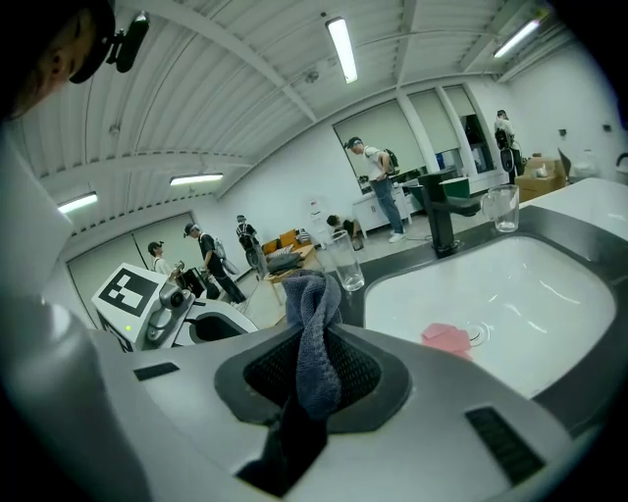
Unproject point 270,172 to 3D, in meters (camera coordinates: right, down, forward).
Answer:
(-1.180, -2.035, 3.493)

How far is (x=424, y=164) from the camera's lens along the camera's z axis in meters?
2.531

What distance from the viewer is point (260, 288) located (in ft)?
9.650

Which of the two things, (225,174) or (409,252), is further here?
(225,174)

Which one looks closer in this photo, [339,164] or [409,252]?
[409,252]

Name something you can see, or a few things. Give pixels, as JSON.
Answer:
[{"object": "cloth", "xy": [312, 337]}]

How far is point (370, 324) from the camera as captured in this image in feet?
0.784

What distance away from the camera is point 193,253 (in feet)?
11.394

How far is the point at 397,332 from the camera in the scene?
19.9cm

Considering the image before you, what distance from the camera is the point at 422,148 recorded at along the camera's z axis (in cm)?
232.2

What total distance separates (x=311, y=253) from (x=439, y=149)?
3.557 meters

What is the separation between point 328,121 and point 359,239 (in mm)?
2738

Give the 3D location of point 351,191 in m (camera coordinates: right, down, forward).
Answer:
(0.815, -1.333, 3.177)

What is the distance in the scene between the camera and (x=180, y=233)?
10.511 ft

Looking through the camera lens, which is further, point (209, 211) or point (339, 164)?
point (209, 211)

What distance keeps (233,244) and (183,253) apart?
154.2cm

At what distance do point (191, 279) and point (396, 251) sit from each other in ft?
13.435

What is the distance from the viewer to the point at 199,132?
158.6cm
